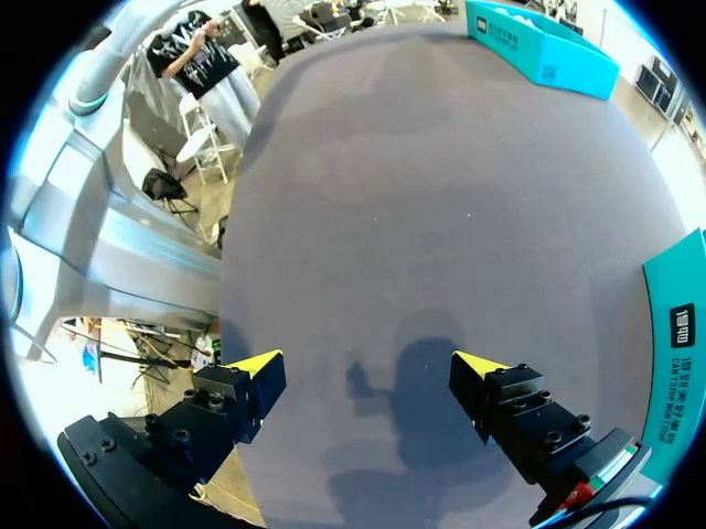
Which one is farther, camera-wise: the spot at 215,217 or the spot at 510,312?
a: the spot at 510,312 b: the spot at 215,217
b

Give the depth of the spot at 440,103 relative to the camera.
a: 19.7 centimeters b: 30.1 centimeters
b

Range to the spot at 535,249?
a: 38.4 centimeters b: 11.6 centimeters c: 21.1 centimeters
c

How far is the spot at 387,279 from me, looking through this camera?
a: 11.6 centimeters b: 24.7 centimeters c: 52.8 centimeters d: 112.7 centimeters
b

